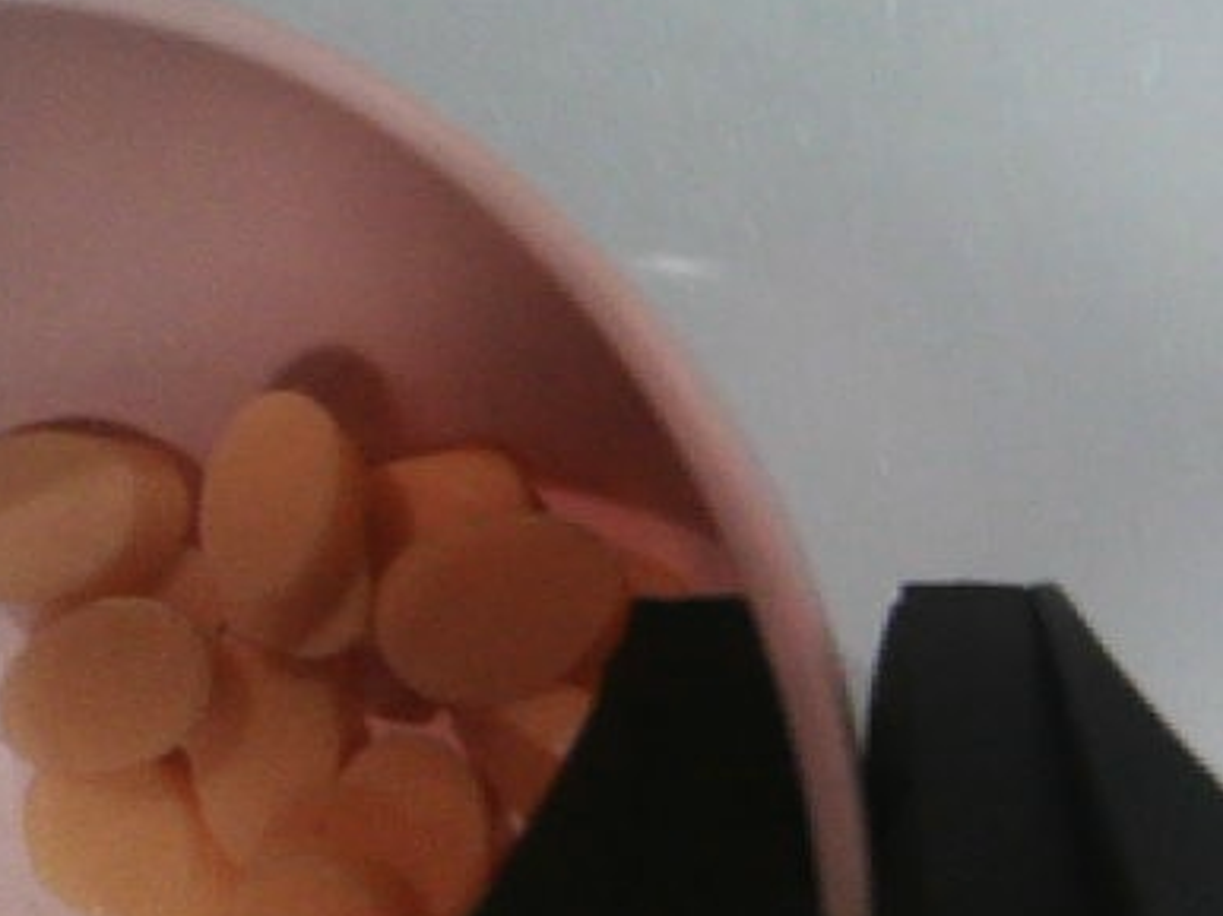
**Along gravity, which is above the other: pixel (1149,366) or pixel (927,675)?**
pixel (927,675)

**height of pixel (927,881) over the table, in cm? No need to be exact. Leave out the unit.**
10

